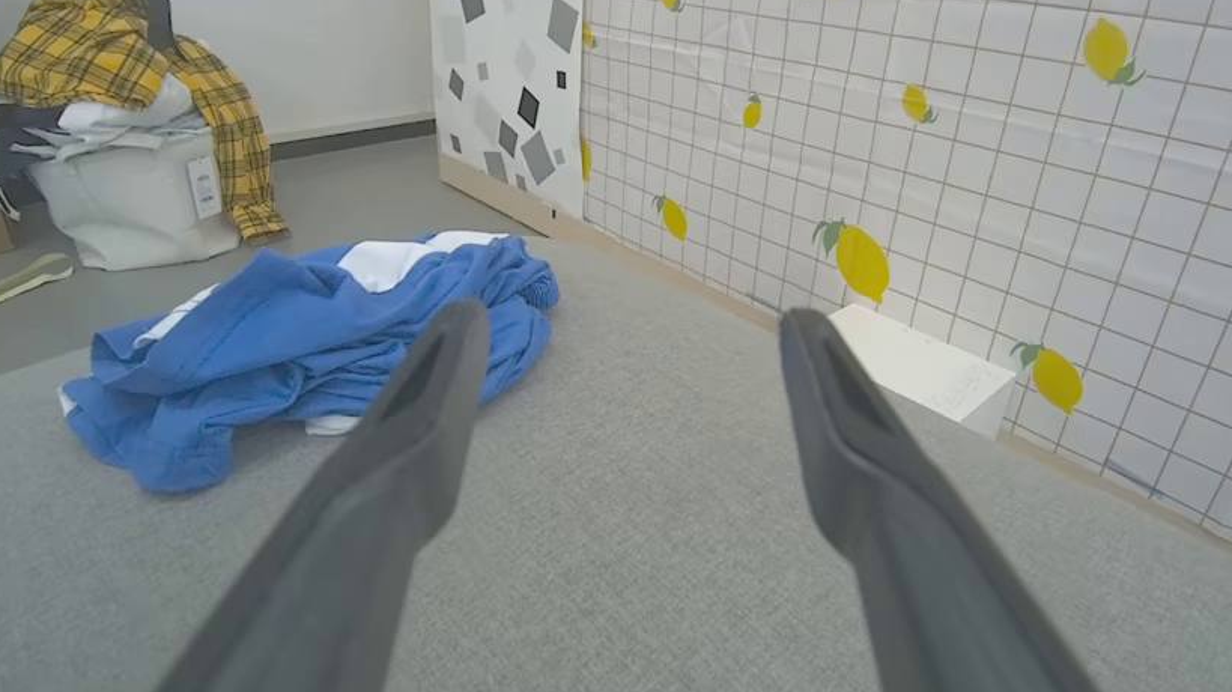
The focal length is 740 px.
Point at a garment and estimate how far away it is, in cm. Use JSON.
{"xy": [289, 351], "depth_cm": 33.6}
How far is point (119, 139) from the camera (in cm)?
120.6
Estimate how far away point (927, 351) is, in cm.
88.5
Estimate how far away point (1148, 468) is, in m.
0.760
